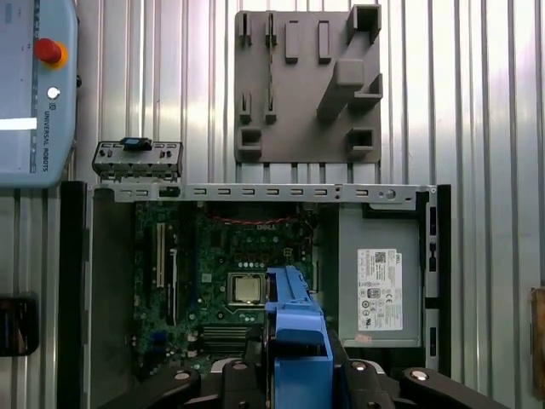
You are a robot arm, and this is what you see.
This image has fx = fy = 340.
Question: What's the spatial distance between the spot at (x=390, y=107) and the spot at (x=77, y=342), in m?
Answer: approx 0.476 m

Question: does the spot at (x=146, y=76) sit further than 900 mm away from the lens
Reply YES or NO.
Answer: NO.

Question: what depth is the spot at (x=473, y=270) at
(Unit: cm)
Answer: Estimated at 48.1 cm.

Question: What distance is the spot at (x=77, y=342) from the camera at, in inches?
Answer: It's roughly 12.0 in from the lens.

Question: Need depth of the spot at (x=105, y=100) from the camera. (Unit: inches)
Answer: Around 19.0 in.

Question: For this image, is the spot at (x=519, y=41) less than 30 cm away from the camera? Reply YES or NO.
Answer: NO.

